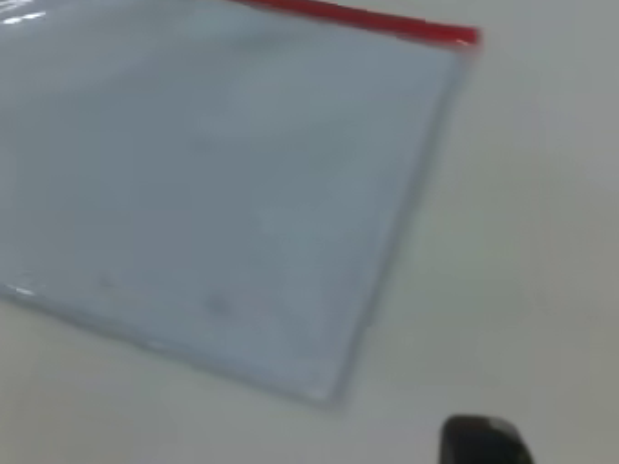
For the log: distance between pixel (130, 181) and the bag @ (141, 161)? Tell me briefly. Looks like 0.5 in.
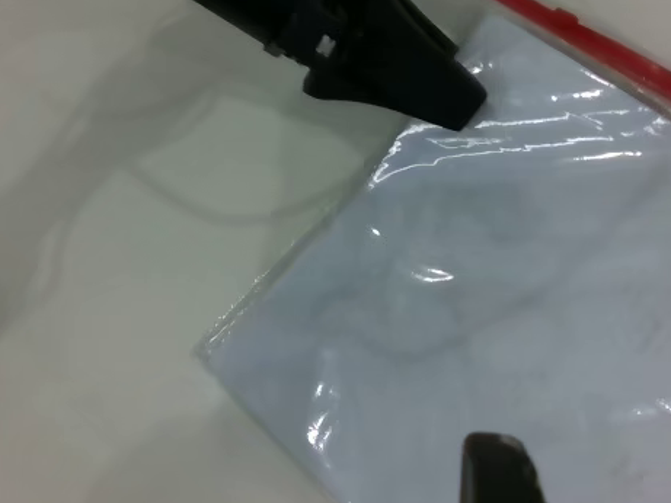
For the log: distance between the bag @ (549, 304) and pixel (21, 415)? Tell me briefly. Looks like 10.3 in.
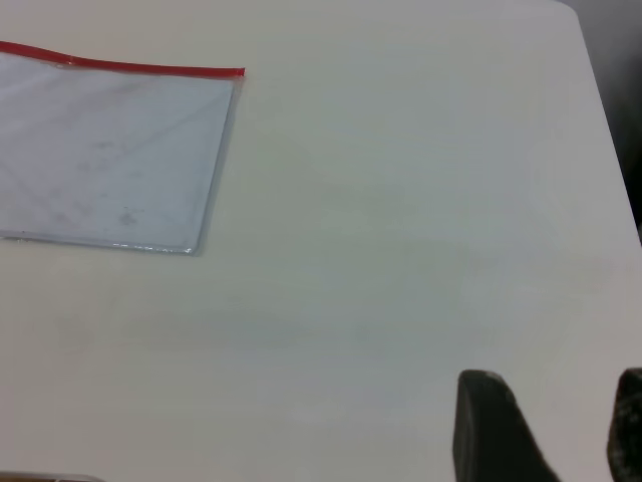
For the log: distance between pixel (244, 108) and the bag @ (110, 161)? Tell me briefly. Looks like 5.6 in.
